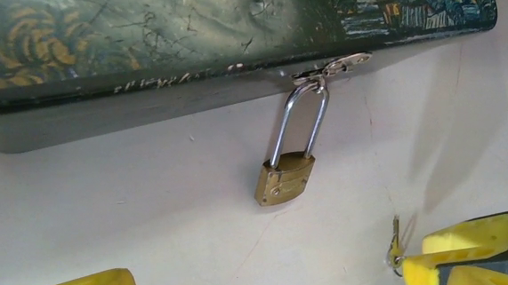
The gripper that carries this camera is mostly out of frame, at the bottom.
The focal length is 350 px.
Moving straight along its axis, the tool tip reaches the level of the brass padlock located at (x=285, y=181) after 87 mm.
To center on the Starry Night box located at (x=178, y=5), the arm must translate left.
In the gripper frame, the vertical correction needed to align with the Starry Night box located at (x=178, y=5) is 67 mm up.
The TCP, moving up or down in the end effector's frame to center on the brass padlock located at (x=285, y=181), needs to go 20 mm down.
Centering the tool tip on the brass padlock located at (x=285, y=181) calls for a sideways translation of 3 mm to the left.
